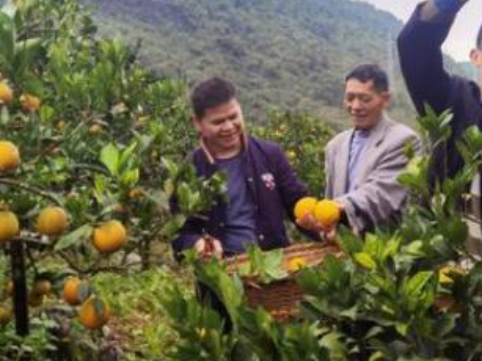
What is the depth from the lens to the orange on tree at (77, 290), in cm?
174.4
